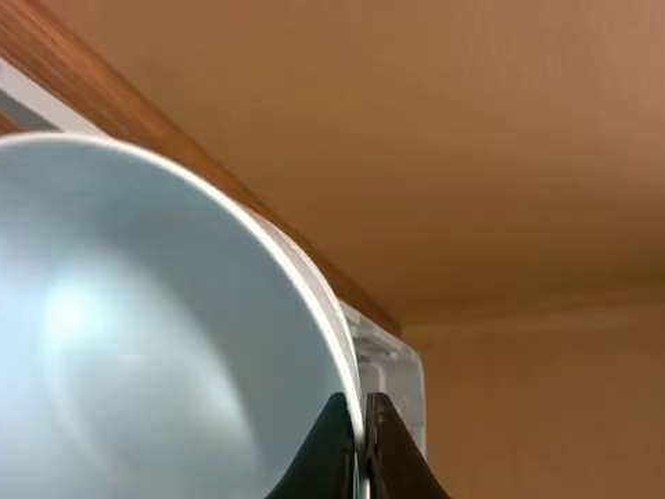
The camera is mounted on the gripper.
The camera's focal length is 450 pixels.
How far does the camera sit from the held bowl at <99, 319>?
12.2 centimeters
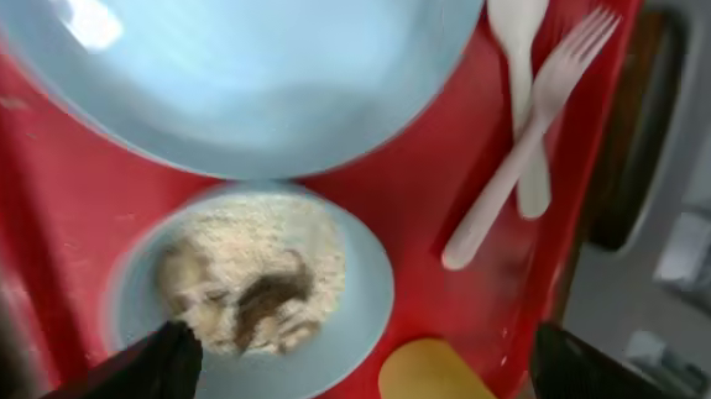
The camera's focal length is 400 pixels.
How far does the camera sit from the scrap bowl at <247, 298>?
20.8 centimeters
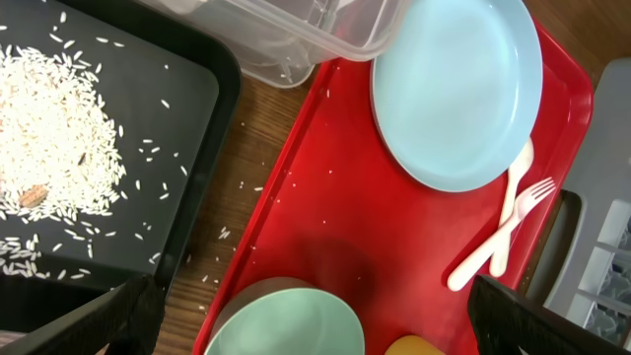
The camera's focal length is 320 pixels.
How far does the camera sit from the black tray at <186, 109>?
21.4 centimeters
